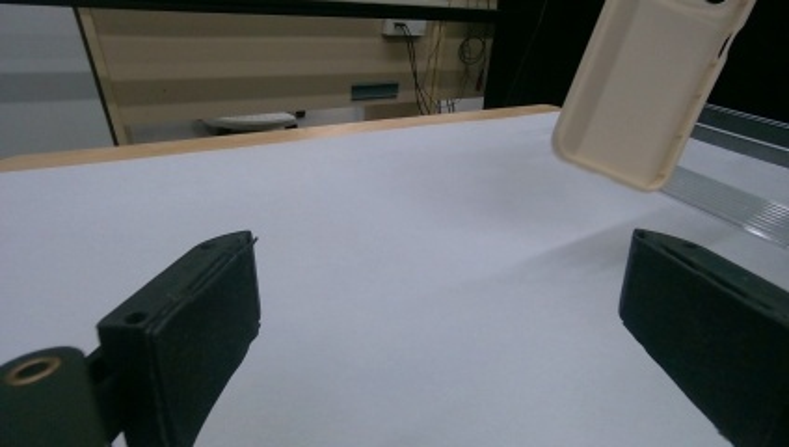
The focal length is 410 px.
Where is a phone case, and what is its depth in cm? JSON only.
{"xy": [654, 60], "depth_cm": 24.8}
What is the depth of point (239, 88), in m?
1.358
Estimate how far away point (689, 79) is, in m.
0.250
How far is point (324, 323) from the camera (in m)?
0.217
